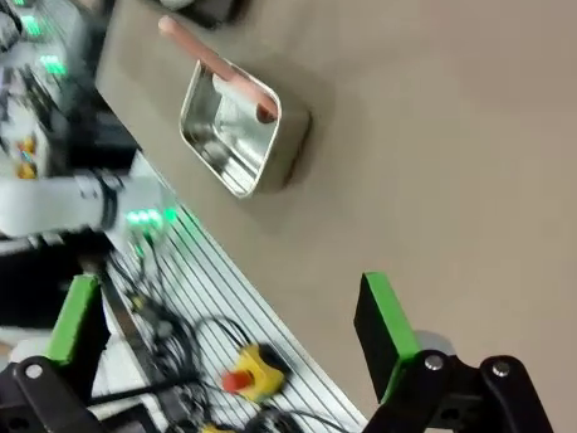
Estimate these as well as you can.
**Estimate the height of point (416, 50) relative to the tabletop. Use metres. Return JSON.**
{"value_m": 0.000}

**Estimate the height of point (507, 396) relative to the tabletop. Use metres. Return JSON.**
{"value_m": 0.281}

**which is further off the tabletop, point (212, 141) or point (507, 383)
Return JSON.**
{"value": "point (507, 383)"}

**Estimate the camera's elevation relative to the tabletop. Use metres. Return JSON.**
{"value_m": 0.374}

